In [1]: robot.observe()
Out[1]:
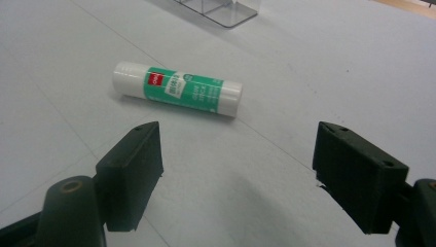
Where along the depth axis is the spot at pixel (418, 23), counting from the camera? The camera's distance to the spot at pixel (418, 23) comes out to 0.286 metres.
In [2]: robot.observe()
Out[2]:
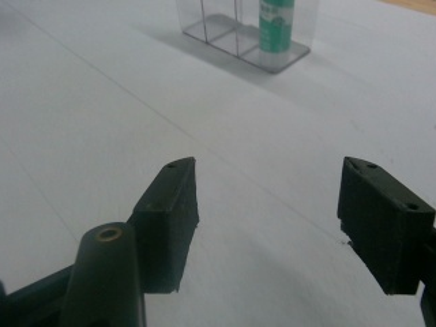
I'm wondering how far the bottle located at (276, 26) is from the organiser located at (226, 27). The segment joining the organiser located at (226, 27) and the bottle located at (276, 26) has a length of 0.052 metres.
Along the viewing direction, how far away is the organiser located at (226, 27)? From where the picture was taken, the organiser located at (226, 27) is about 0.261 metres away.
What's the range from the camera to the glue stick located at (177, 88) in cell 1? From where the picture was taken, the glue stick located at (177, 88) in cell 1 is about 0.161 metres away.
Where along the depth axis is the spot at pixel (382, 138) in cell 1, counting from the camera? The range from the camera to the spot at pixel (382, 138) in cell 1 is 0.171 metres.
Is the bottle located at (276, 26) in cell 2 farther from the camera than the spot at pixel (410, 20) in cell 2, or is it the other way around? When the bottle located at (276, 26) in cell 2 and the spot at pixel (410, 20) in cell 2 are compared by camera distance, the farther is the spot at pixel (410, 20) in cell 2.
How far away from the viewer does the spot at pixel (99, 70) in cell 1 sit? The range from the camera to the spot at pixel (99, 70) in cell 1 is 0.202 metres.
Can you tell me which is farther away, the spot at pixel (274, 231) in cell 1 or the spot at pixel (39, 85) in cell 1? For the spot at pixel (274, 231) in cell 1 versus the spot at pixel (39, 85) in cell 1, the deeper object is the spot at pixel (39, 85) in cell 1.
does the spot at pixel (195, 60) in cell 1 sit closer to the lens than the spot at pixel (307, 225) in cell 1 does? Nope
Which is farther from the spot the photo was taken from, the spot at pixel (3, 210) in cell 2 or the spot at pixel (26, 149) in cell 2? Between the spot at pixel (3, 210) in cell 2 and the spot at pixel (26, 149) in cell 2, the object deeper in the scene is the spot at pixel (26, 149) in cell 2.
